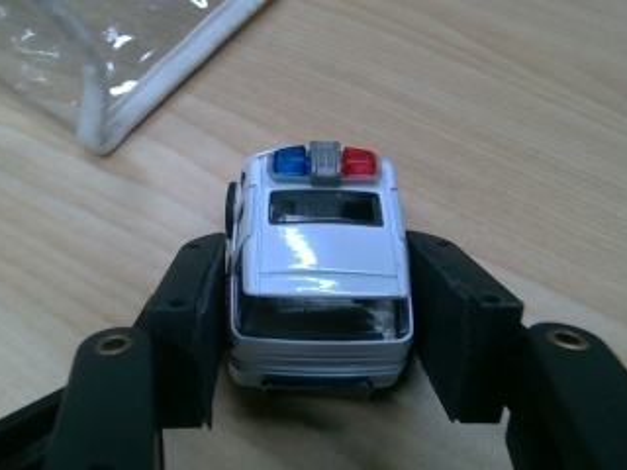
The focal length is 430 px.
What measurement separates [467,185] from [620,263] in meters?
0.048

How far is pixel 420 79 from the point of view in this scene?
0.545 feet

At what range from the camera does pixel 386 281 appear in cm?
7.9

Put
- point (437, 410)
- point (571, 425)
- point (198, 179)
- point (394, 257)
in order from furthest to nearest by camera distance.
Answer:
point (198, 179) > point (437, 410) > point (394, 257) > point (571, 425)

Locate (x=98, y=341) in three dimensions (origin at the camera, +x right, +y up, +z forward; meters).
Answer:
(-0.033, -0.016, 0.062)

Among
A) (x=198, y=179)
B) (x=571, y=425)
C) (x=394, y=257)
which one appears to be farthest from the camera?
(x=198, y=179)

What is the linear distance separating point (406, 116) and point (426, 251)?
0.271 feet

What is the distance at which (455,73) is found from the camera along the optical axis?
0.557ft

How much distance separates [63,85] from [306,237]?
125 mm

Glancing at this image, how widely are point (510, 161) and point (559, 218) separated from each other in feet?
0.080

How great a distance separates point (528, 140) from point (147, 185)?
129mm

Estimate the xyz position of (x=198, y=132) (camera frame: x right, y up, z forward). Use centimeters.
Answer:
(-3.9, 3.5, 14.2)

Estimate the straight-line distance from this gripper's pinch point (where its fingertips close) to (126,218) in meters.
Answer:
0.057

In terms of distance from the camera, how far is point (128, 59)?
0.159m

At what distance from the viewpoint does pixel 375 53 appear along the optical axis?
172mm

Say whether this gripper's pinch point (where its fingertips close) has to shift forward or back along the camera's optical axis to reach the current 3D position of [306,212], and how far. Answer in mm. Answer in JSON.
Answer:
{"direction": "back", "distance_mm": 26}

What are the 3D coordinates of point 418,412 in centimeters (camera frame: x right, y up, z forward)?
(2.4, -4.2, 10.2)

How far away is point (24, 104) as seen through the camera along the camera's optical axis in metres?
0.142

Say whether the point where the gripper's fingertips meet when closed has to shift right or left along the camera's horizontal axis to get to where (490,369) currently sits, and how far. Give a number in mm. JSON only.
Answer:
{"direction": "right", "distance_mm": 29}

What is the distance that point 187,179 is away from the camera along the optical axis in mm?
131

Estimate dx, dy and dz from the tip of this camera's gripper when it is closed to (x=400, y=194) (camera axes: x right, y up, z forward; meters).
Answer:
(0.027, 0.019, 0.023)

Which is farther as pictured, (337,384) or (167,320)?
(337,384)

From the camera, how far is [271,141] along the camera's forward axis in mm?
143

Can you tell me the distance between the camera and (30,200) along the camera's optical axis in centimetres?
12.1

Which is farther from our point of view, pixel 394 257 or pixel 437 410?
pixel 437 410

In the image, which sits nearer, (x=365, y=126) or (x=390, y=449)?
(x=390, y=449)
